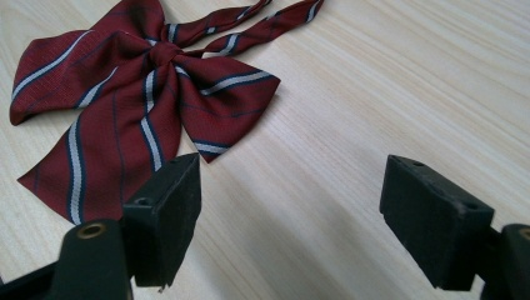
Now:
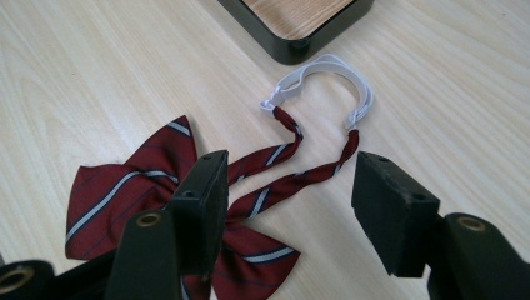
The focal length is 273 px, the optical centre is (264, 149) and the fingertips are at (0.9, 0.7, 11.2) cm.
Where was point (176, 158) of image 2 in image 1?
[142, 18]
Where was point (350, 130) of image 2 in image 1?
out of view
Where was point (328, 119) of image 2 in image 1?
out of view
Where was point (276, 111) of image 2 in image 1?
out of view
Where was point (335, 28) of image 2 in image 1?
out of view
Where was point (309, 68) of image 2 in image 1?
out of view
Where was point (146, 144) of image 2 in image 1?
[111, 12]
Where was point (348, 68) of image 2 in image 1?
out of view
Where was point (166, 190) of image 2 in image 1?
[129, 37]
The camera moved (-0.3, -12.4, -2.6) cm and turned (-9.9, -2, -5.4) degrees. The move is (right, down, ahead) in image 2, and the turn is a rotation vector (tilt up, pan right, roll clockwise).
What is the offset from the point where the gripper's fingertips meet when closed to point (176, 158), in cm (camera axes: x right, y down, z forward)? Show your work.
Match in image 1: (142, 18)
Lens distortion: small
Corrected for the turn = (142, 18) rotated by (9.9, 2, 5.4) degrees = (157, -55)
Disparity in y = -55 - 158 = -213 px
Pixels from centre = -55 - 149 = -204 px
Depth = (focal length × move down - pixels from centre × move ahead) / disparity = (273 × (-12.4) - (-204) × (-2.6)) / (-213) = (-3385.2 - 530.4) / (-213) = -3915.6 / (-213) = 18.4 cm
Right of the camera = (x - centre x) × depth / focal length = (176 - 264) × 18.4 / 273 = -5.9 cm
Down from the camera = (y - centre y) × depth / focal length = (158 - 149) × 18.4 / 273 = 0.6 cm
From the fingertips = (right, down, depth) - fingertips = (-5.9, 0.6, 18.4) - (0.9, 0.7, 11.2) = (-6.8, -0.1, 7.2) cm
If I closed now, would that point be between the fingertips? no
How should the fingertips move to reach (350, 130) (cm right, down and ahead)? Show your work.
Match in image 1: out of view, so can't triangulate
Estimated depth ≈ 18.7 cm
Right of the camera = (x - centre x) × depth / focal length = (350 - 264) × 18.7 / 273 = 5.9 cm
Down from the camera = (y - centre y) × depth / focal length = (130 - 149) × 18.7 / 273 = -1.3 cm
From the fingertips = (right, down, depth) - fingertips = (5.9, -1.3, 18.7) - (0.9, 0.7, 11.2) = (5.0, -2.0, 7.5) cm
If I closed now, would that point be between the fingertips? no
